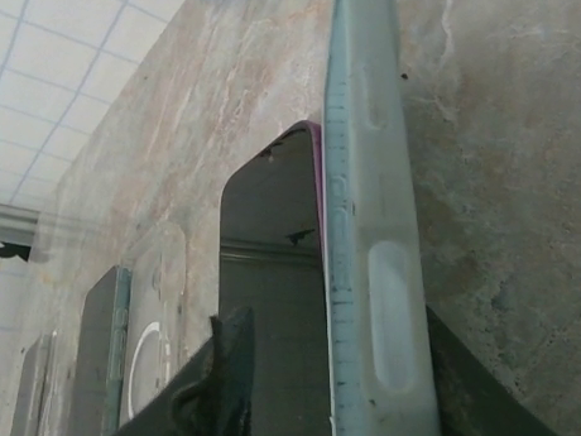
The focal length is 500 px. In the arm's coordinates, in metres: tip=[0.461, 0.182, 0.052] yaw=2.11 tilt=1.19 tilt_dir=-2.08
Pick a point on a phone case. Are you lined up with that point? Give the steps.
Phone case: at (373, 226)
Spot straight below the gripper: (469, 346)
Gap right in the image ≈ 0.022 m (measured parallel to the ground, though from here the point appears left of the landing spot)
Gap up in the image ≈ 0.014 m
Image right, in the arm's axes = (cos(yaw), sin(yaw)) = (cos(2.11), sin(2.11)) = (-0.513, 0.858)
Image up, in the arm's axes = (-sin(yaw), cos(yaw)) = (-0.858, -0.513)
Move = gap right × image right + gap up × image up = 0.022 × (-0.513, 0.858) + 0.014 × (-0.858, -0.513) = (-0.023, 0.012) m
Target = tip + move = (0.461, 0.182) + (-0.023, 0.012) = (0.438, 0.194) m
Length of the move = √((-0.023)² + 0.012²) = 0.026 m
Lined up (within 0.02 m)? 0.026 ≥ 0.02, so no
